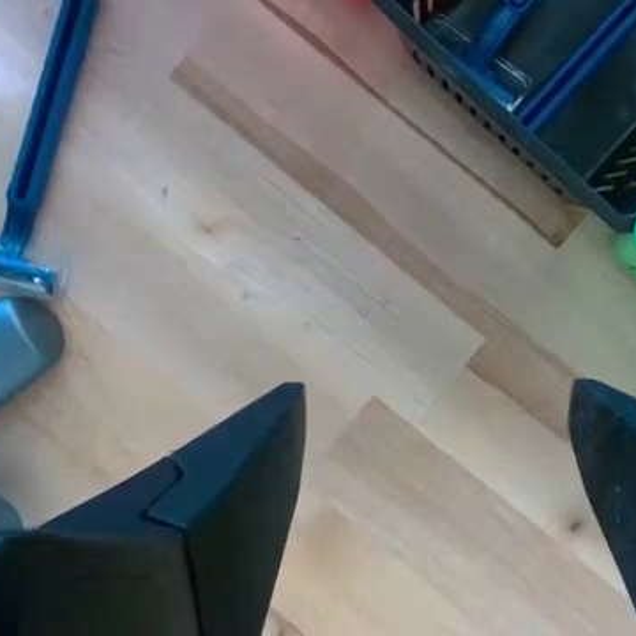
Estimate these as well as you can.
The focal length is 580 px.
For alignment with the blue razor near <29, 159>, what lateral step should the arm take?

Left 14.4cm.

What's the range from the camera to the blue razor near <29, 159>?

About 20.7cm.

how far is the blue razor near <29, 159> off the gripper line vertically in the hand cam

Up 3.6cm.

